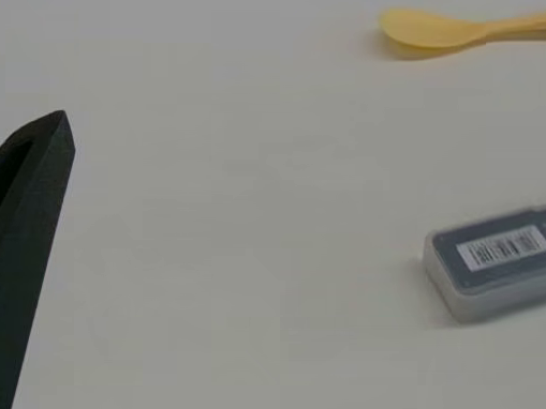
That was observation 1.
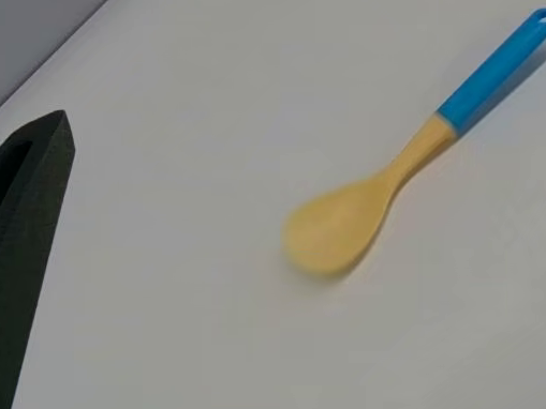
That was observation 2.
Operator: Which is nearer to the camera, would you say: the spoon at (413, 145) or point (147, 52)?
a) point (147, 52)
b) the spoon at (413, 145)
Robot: b
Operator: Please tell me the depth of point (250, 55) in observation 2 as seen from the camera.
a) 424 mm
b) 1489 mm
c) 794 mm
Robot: a
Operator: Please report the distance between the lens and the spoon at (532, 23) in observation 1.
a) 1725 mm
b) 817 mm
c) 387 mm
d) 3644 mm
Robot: c
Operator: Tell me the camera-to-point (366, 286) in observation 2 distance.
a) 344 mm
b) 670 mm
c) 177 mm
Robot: a
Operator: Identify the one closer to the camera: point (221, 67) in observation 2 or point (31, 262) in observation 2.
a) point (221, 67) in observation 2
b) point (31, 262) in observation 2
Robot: b
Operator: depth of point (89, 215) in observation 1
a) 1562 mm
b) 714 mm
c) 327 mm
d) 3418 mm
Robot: c
